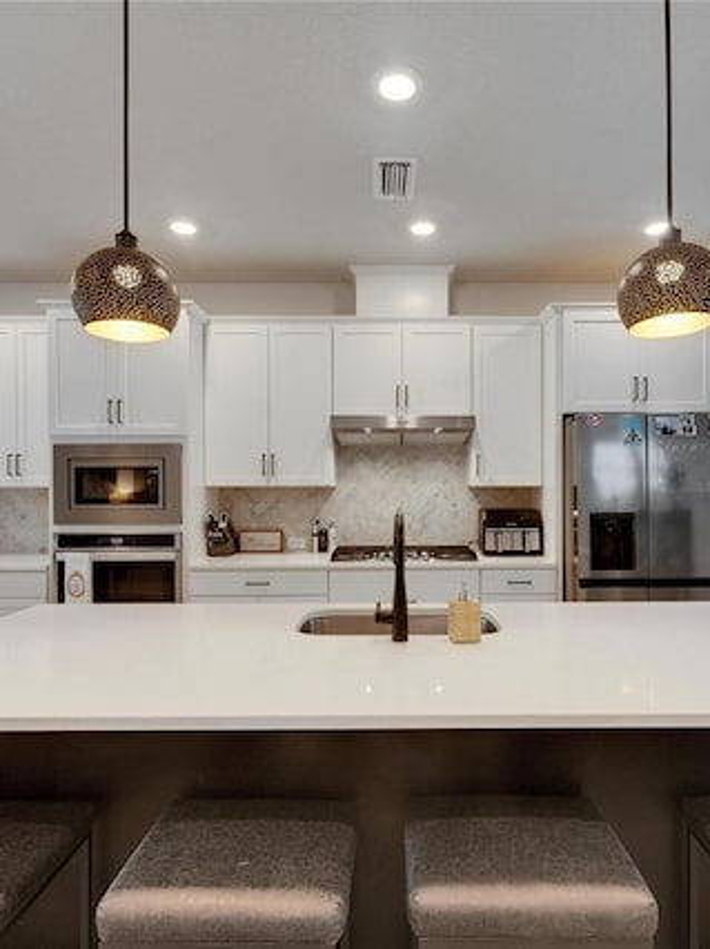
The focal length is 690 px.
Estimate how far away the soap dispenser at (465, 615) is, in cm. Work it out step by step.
Edge pixels: (465, 587), (465, 644)
Actual size ≈ 14.9 cm
Size in the image = 644 - 587 = 57 px
Distance from the camera = focal length · actual size / size in the image = 690 · 14.9 / 57 = 180.4 cm
